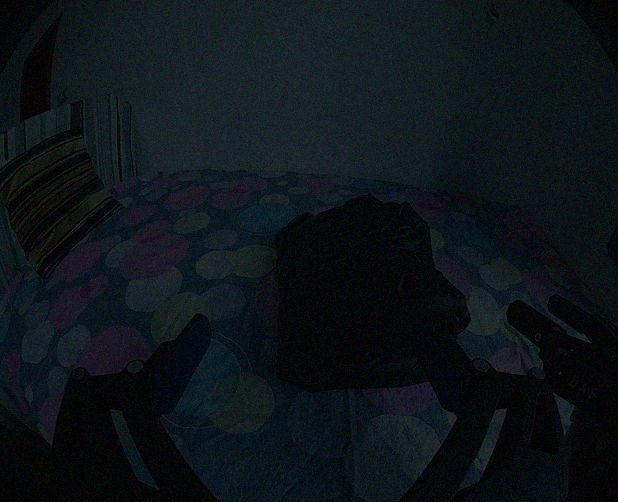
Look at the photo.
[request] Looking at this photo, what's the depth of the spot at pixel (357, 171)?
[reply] 84.9 cm
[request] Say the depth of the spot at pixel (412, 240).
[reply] 29.9 cm
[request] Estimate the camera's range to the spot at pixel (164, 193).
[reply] 69.5 cm
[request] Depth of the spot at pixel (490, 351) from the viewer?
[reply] 27.3 cm
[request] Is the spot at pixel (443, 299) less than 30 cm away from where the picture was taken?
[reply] yes
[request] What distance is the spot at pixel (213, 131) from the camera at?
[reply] 79.4 cm
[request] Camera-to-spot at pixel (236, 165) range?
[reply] 87.2 cm
